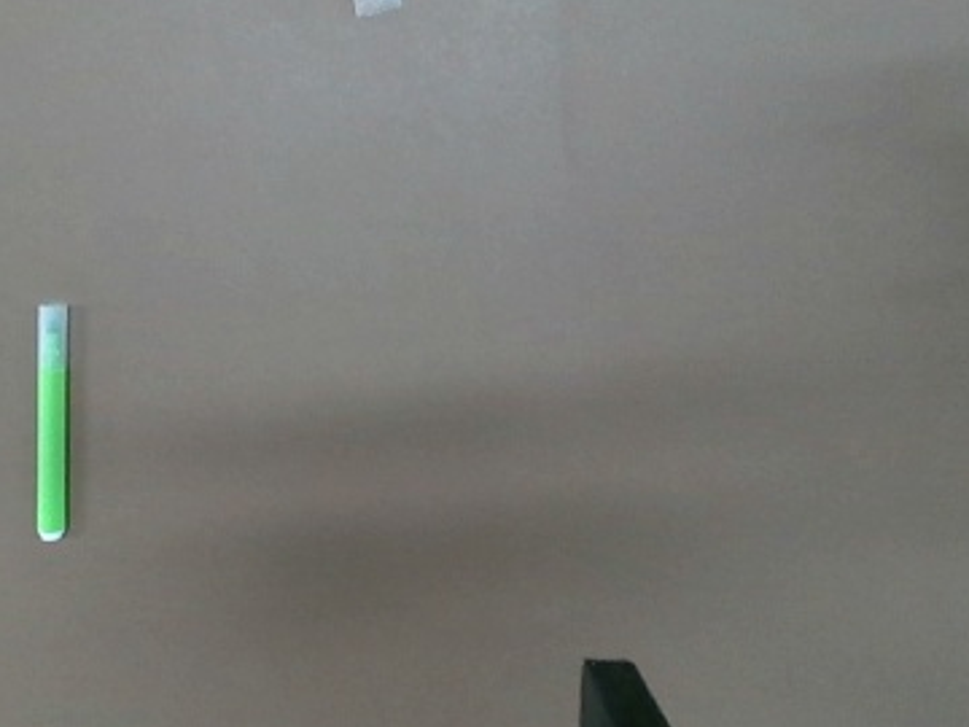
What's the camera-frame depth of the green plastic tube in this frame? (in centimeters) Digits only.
57.1
